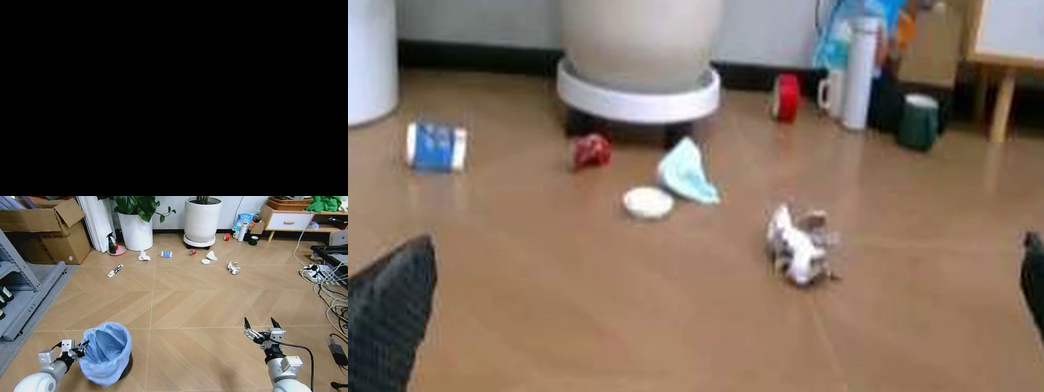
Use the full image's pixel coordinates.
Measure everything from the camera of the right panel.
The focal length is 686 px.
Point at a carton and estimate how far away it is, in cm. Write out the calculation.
Location: (431, 142)
Edges: (406, 147), (465, 147)
Span in the image = 465 - 406 = 59 px
Real span ~ 11.5 cm
Depth = focal length * real span / span in the image = 686 * 11.5 / 59 = 133.7 cm
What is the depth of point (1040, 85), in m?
2.065
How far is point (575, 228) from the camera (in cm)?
120.3
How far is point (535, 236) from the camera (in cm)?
116.1
